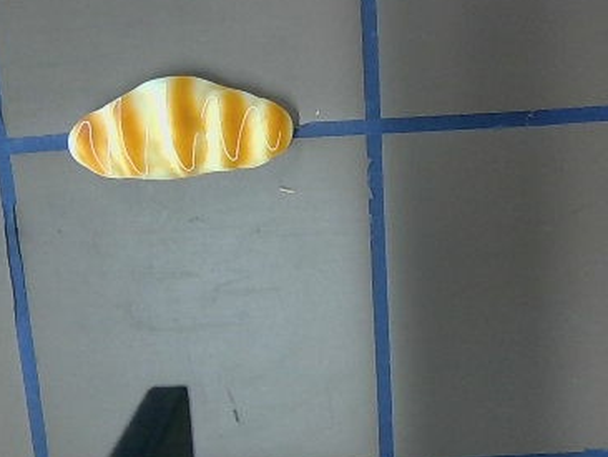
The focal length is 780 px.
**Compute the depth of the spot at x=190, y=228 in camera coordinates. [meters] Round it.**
Around 0.51 meters

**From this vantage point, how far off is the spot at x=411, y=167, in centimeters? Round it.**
Around 49 centimeters

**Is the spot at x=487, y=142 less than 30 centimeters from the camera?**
No

